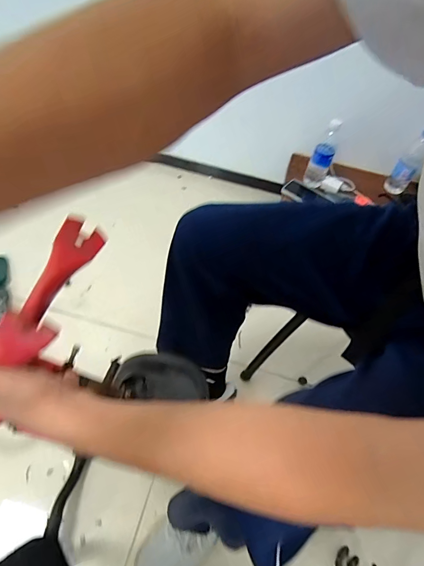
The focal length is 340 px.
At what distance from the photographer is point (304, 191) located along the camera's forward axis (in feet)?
3.746

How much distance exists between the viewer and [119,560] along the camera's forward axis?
625 mm

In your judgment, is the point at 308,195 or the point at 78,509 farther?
the point at 308,195

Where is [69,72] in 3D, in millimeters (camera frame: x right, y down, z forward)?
(-67, -99, 165)

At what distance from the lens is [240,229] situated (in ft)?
1.580

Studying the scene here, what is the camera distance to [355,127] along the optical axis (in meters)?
1.017

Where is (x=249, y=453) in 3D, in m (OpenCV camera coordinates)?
(0.026, 0.120, 0.235)

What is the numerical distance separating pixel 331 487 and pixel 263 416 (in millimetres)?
67

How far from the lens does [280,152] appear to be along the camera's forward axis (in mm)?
1242

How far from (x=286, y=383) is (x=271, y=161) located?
0.799m

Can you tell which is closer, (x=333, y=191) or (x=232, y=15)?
(x=232, y=15)

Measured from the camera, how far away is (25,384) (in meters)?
0.268

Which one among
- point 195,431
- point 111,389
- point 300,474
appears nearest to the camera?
point 300,474

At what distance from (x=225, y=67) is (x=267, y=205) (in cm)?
30.3

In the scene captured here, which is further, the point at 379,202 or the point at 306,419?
the point at 379,202

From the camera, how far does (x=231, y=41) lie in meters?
0.196

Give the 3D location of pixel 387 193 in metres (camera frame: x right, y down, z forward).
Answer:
(0.593, -0.300, 1.174)

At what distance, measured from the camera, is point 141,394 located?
1.616 ft

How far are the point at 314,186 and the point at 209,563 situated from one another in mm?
1046

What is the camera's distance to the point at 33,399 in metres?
0.262

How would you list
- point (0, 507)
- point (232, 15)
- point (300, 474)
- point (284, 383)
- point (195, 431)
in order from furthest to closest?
point (284, 383)
point (0, 507)
point (195, 431)
point (300, 474)
point (232, 15)

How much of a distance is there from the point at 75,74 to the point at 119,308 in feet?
2.750

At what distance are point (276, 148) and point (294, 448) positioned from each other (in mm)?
1158
